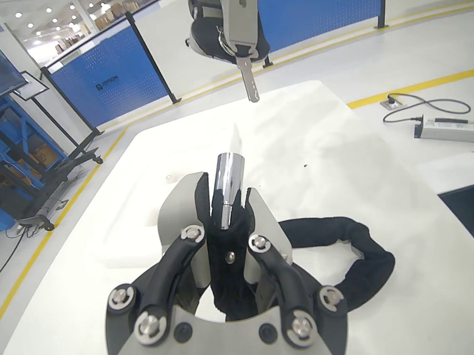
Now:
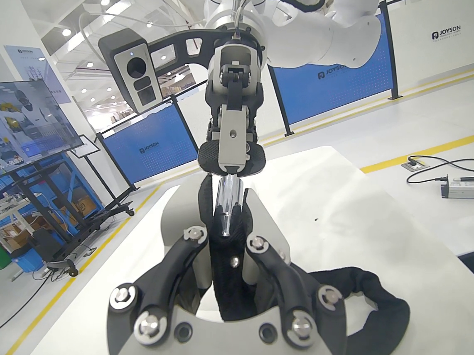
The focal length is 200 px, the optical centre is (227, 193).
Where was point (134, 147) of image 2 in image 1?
[89, 83]
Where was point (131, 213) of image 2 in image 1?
[99, 161]
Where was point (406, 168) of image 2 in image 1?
[384, 107]
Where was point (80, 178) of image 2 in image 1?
[33, 125]
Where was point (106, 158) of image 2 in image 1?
[58, 98]
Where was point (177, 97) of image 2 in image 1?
[134, 16]
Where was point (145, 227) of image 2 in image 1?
[118, 177]
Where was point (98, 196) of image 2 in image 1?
[58, 144]
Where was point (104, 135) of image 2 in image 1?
[50, 70]
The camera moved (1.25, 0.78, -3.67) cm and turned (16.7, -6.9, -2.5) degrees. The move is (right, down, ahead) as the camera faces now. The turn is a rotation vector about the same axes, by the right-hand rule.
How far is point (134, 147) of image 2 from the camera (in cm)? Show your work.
Same point in image 1: (89, 83)
Lens distortion: too large to triangulate
Depth ≈ 340.2 cm
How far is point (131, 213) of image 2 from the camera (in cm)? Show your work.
Same point in image 1: (99, 161)
Lens distortion: small
Without the rotation = (99, 161) rotated by (-16.7, 6.9, 2.5) degrees = (132, 215)
Disparity in y = 215 - 213 = 2 px, too small to triangulate
Depth ≈ 258.3 cm
